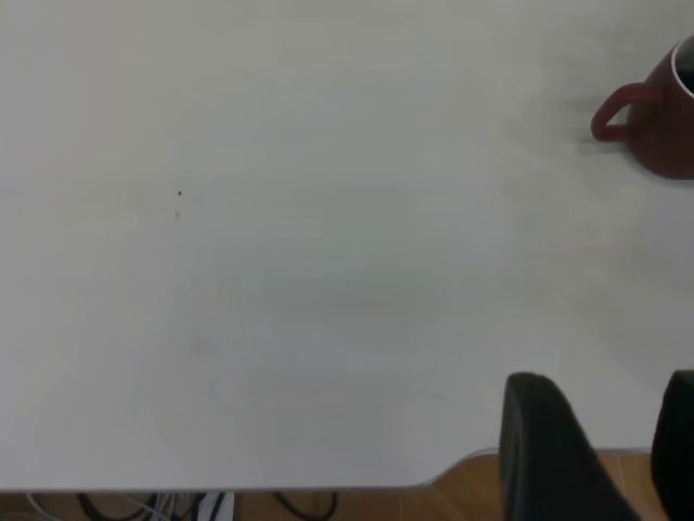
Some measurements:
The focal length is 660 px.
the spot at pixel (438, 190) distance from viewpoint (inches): 22.2
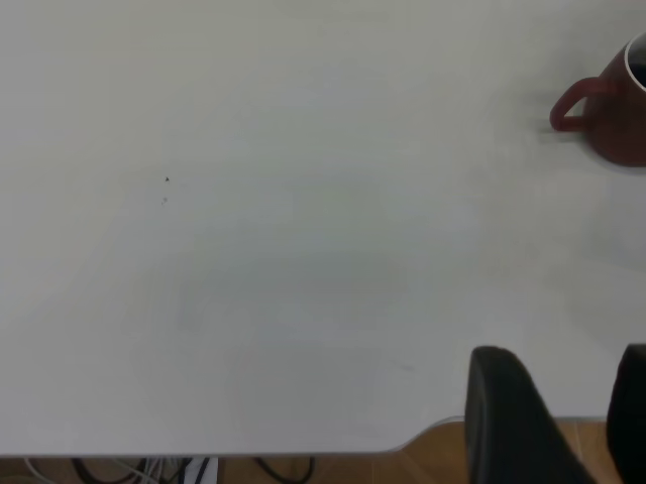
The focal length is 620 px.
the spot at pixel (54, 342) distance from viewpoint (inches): 19.6
